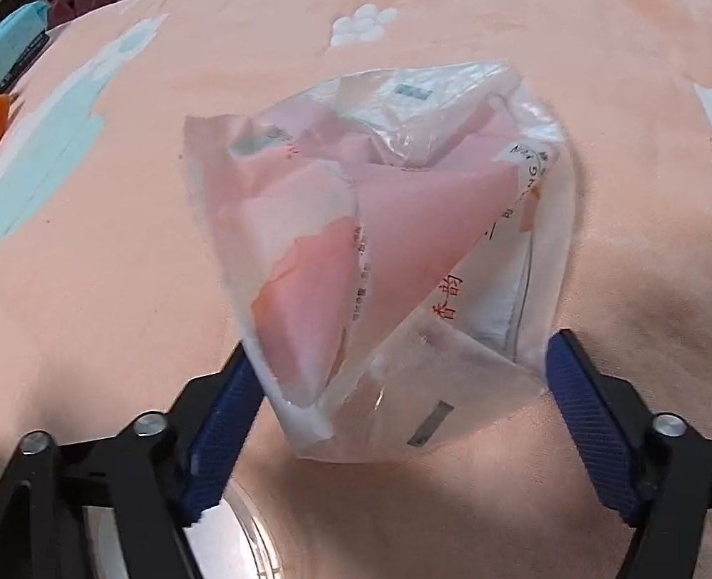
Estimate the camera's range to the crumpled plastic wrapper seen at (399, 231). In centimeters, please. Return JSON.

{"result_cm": 10.6}

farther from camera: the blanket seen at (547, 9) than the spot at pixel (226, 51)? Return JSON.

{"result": false}

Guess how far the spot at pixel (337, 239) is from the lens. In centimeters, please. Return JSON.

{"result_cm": 11.5}

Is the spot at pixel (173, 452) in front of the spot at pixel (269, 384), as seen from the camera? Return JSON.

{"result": true}

